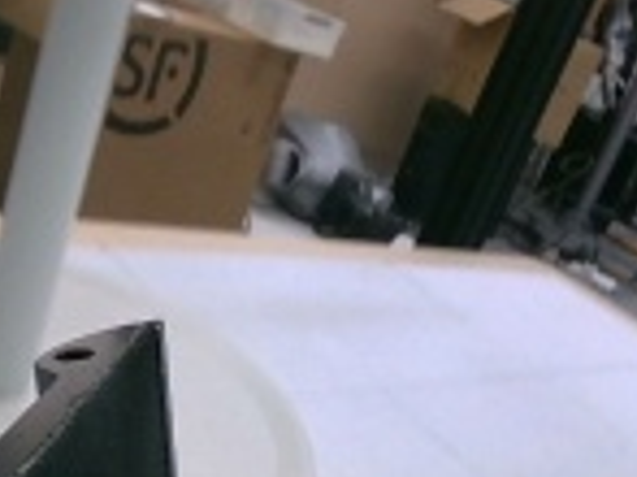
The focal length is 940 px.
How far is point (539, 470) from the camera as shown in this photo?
402 mm

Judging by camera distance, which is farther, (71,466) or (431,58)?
(431,58)

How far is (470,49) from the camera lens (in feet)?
11.016

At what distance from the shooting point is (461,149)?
1.541 meters

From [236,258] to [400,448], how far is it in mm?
168

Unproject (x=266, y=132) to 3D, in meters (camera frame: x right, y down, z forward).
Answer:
(-0.113, -0.239, 2.229)

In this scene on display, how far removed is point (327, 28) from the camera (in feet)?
6.989

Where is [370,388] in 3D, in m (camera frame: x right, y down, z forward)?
(0.024, 0.067, 0.418)

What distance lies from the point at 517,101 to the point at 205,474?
1270 millimetres

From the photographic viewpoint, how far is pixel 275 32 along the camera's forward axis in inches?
83.25

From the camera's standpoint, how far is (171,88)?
1.937 metres

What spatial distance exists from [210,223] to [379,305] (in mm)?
1712

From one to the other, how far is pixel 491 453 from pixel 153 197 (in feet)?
5.505

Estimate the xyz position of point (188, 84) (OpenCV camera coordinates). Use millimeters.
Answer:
(-254, -303, 1967)

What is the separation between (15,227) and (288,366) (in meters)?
0.158

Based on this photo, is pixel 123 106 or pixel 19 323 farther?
pixel 123 106

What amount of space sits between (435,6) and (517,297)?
311.6cm

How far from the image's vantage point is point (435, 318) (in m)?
0.537

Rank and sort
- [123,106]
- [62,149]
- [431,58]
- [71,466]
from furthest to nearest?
[431,58] > [123,106] > [62,149] > [71,466]

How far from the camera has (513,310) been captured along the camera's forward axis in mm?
605

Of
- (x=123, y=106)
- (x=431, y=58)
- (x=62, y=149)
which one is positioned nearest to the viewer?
(x=62, y=149)

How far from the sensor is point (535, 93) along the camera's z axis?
58.20 inches
